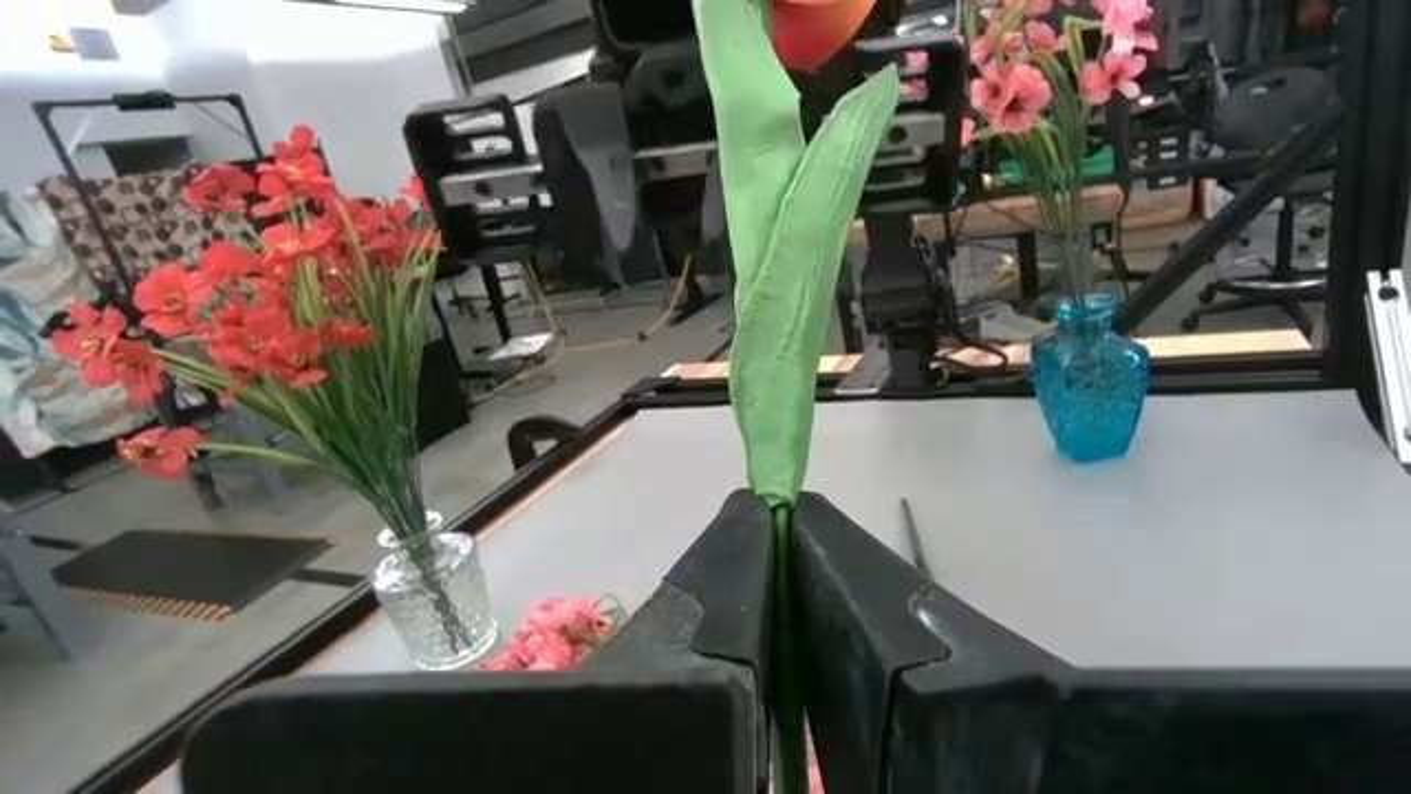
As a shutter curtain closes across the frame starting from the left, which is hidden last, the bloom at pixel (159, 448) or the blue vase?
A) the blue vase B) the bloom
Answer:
A)
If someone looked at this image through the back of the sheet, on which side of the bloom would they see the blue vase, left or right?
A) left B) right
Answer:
A)
